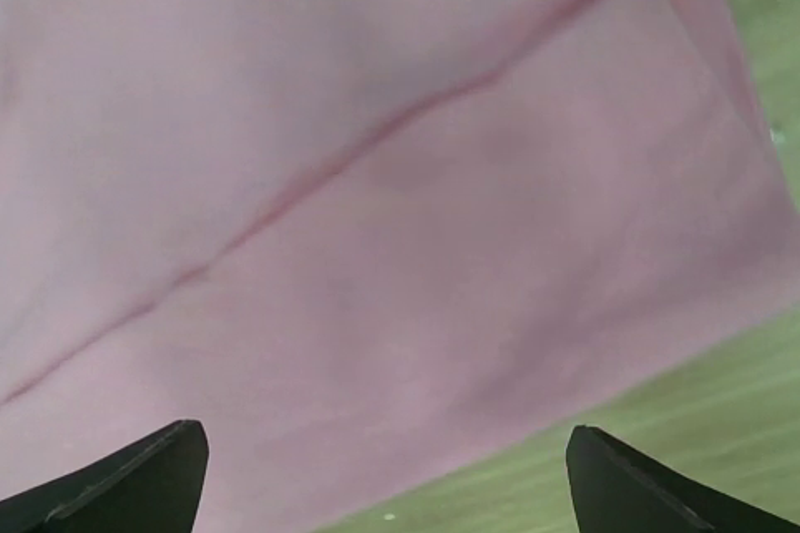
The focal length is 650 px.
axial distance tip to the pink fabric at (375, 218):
9.7 centimetres
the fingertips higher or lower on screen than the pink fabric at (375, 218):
lower
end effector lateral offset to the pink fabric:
0.4 centimetres left
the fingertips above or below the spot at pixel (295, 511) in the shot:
above
